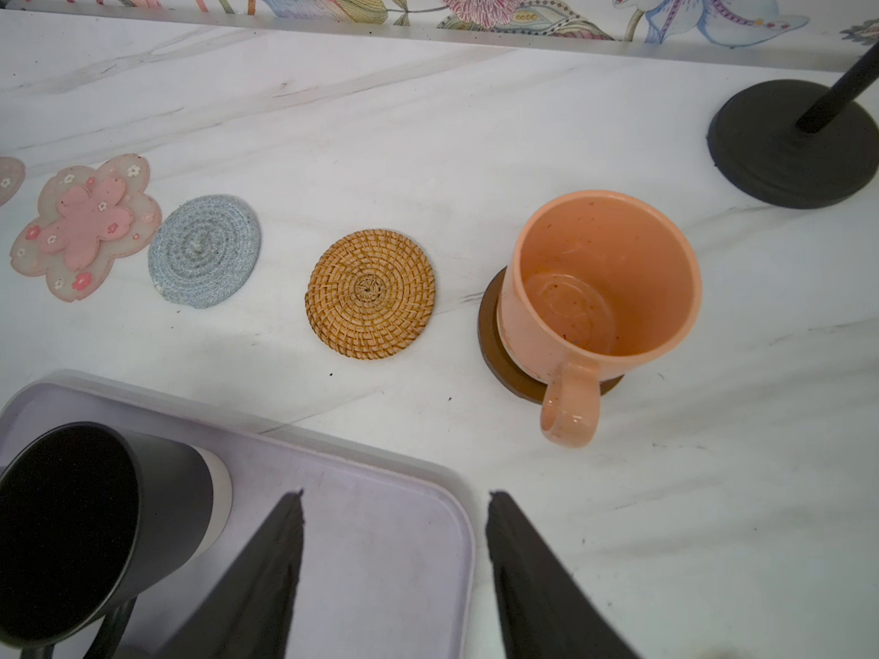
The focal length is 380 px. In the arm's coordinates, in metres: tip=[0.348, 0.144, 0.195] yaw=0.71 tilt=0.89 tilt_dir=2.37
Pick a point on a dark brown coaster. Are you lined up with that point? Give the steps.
Dark brown coaster: pixel (495, 355)
Where the gripper would land if lowered vertically: (427, 500)
Error right in the image ≈ 0.053 m
Error up in the image ≈ 0.089 m
Image right, in the arm's axes = (cos(yaw), sin(yaw)) = (cos(0.71), sin(0.71)) = (0.758, 0.652)
Image up, in the arm's axes = (-sin(yaw), cos(yaw)) = (-0.652, 0.758)
Move = error right × image right + error up × image up = 0.053 × (0.758, 0.652) + 0.089 × (-0.652, 0.758) = (-0.018, 0.102) m
New position = tip + move = (0.348, 0.144) + (-0.018, 0.102) = (0.330, 0.246) m
Distance to move = √((-0.018)² + 0.102²) = 0.104 m
Lined up (within 0.02 m)? 0.104 ≥ 0.02, so no
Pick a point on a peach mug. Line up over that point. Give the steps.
Peach mug: pixel (604, 279)
Where the gripper would land if lowered vertically: (427, 500)
Error right in the image ≈ 0.126 m
Error up in the image ≈ 0.127 m
Image right, in the arm's axes = (cos(yaw), sin(yaw)) = (cos(0.71), sin(0.71)) = (0.758, 0.652)
Image up, in the arm's axes = (-sin(yaw), cos(yaw)) = (-0.652, 0.758)
Move = error right × image right + error up × image up = 0.126 × (0.758, 0.652) + 0.127 × (-0.652, 0.758) = (0.013, 0.178) m
New position = tip + move = (0.348, 0.144) + (0.013, 0.178) = (0.361, 0.322) m
Distance to move = √(0.013² + 0.178²) = 0.178 m
Already lined up (within 0.02 m)? 0.178 ≥ 0.02, so no
